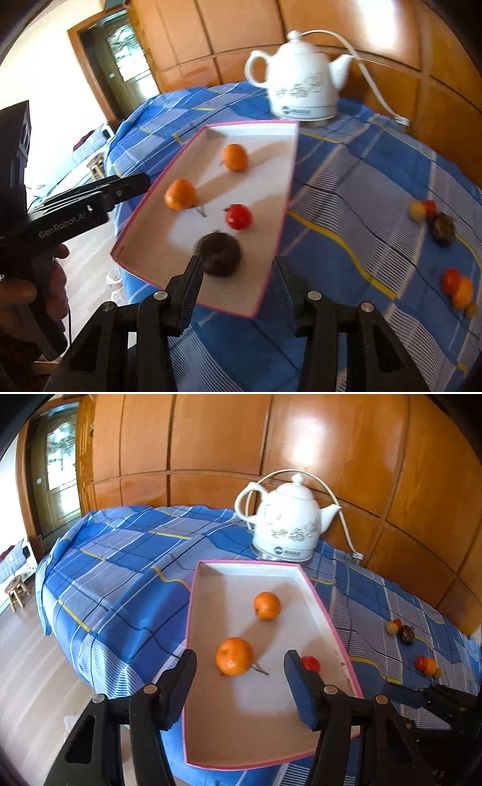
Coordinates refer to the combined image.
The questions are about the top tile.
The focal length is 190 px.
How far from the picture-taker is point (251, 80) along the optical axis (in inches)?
13.72

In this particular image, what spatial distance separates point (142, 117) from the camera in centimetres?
66.0

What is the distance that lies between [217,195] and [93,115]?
2873mm

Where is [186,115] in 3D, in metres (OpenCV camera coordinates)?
(-0.160, -0.298, 0.515)

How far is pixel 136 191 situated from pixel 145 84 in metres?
4.334

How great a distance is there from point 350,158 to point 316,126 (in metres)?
0.119

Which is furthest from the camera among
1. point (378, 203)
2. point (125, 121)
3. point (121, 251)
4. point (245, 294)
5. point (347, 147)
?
point (125, 121)

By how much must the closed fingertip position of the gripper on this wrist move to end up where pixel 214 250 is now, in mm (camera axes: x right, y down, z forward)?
(-21, 0, 36)

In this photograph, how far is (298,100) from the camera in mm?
282

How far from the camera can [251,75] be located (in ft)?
1.123

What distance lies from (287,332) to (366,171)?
23.2cm

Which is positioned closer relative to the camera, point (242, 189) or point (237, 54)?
point (242, 189)

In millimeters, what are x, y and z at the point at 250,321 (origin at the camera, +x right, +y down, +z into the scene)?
(12, 97, 142)

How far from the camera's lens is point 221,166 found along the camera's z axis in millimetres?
286

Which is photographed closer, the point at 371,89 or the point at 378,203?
the point at 378,203

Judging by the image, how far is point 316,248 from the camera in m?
0.166

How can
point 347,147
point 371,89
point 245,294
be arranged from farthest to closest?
point 371,89
point 347,147
point 245,294

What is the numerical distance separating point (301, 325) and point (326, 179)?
0.193 metres

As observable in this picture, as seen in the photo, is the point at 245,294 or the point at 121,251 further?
the point at 121,251

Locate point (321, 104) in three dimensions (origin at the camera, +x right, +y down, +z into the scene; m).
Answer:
(0.156, -0.196, 0.278)

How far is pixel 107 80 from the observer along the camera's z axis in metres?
2.374

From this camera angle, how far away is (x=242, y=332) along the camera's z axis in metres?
0.137

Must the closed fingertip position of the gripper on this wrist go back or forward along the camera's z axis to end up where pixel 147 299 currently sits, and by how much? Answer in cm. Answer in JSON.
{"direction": "back", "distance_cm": 5.9}

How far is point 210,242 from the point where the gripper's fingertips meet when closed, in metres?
0.048

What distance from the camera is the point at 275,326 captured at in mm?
134

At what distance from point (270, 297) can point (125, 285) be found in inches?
7.18

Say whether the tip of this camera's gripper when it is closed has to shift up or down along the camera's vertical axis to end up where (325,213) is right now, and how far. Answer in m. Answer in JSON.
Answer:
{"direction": "up", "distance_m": 0.033}
